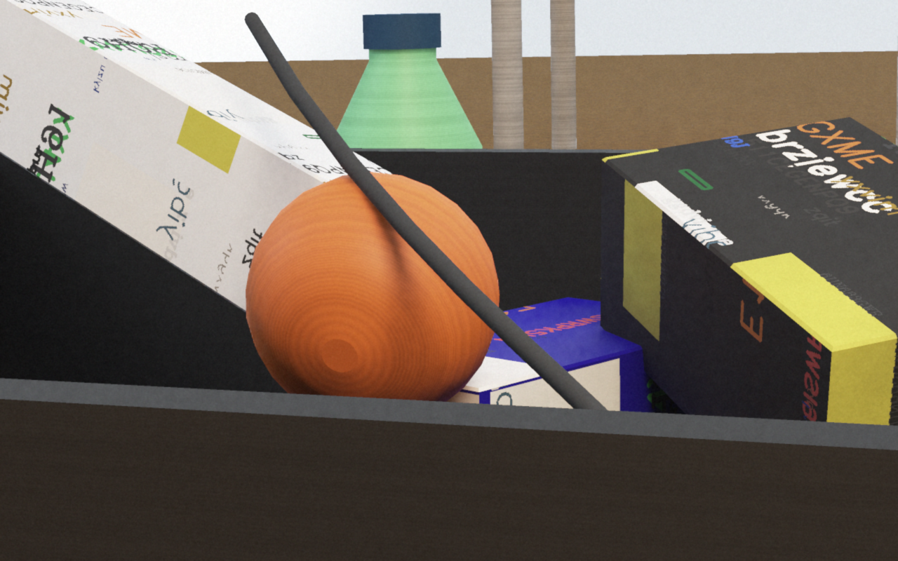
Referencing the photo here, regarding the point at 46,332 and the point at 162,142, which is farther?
the point at 46,332

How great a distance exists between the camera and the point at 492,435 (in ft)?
0.75

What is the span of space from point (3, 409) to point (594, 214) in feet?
1.27

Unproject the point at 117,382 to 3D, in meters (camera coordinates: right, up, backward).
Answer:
(-0.129, -0.040, -0.693)

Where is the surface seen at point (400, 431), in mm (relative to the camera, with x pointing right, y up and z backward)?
(-6, -20, -234)

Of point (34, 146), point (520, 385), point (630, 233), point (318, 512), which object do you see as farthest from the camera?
point (34, 146)

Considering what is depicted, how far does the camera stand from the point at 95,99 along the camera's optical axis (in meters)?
0.52

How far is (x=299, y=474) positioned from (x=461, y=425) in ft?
0.08

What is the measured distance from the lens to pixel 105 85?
1.697 ft

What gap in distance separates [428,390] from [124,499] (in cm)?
17.4

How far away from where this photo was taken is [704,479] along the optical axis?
22.2cm

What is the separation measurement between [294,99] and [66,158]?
101 millimetres

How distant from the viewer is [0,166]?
2.277ft

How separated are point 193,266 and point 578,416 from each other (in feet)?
0.92

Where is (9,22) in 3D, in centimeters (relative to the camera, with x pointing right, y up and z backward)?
(-13.4, 7.8, -54.0)

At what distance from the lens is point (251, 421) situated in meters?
0.24

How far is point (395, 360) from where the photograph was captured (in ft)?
1.34

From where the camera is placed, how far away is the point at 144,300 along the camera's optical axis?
68.3 cm

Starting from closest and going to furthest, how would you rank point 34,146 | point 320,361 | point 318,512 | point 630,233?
point 318,512 < point 320,361 < point 630,233 < point 34,146

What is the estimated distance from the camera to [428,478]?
0.766ft

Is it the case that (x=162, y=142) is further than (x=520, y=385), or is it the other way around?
(x=162, y=142)

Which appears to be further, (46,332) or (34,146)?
(46,332)

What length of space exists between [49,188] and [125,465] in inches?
18.05
